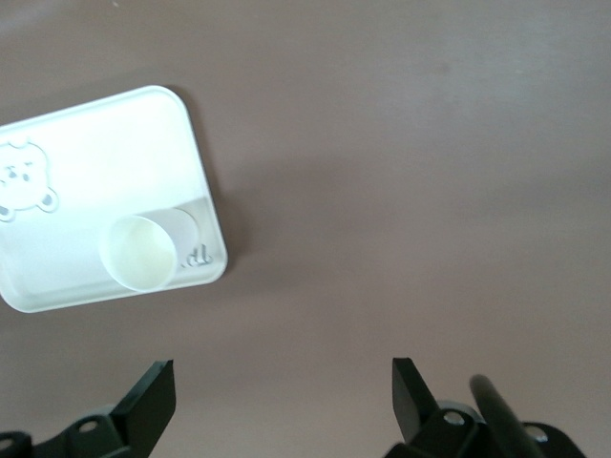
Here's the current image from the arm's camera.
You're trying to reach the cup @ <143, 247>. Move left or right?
Left.
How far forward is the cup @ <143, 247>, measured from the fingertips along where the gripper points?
~24.1 cm.
